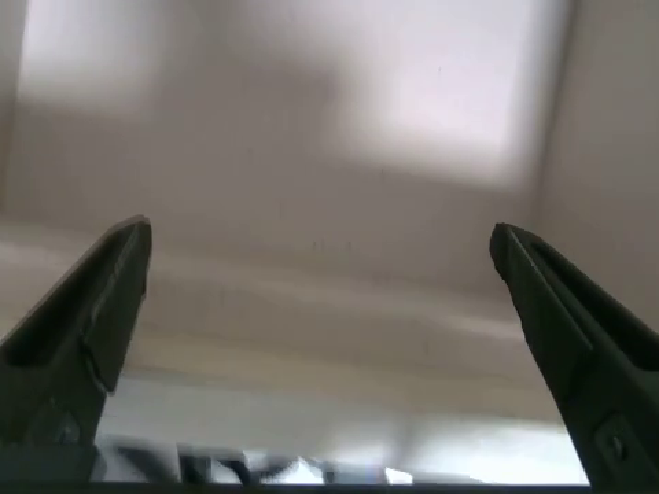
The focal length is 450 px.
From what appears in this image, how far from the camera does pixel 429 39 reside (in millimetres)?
282

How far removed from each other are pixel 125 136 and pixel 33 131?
53 millimetres

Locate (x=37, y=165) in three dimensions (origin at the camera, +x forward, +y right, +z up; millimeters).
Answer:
(252, -173, 49)

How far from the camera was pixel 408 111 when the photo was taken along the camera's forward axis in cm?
28.5

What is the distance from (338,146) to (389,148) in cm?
3.2

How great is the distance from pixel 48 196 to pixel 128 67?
9.1 cm

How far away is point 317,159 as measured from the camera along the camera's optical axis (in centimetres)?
27.9

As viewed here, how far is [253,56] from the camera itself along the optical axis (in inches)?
10.55

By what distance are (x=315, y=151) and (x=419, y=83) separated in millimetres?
78

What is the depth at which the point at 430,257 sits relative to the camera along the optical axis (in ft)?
0.961

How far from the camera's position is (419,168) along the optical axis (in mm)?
288

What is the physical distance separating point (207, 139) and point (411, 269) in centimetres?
15.1

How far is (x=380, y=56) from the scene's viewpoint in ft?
0.916

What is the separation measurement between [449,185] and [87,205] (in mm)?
224

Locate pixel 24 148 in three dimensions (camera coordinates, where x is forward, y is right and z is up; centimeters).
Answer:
(25.0, -18.1, 5.8)

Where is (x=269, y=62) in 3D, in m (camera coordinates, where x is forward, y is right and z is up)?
(0.270, -0.037, 0.112)

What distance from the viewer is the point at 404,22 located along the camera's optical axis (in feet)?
0.914

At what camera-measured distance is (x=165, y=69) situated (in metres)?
0.260
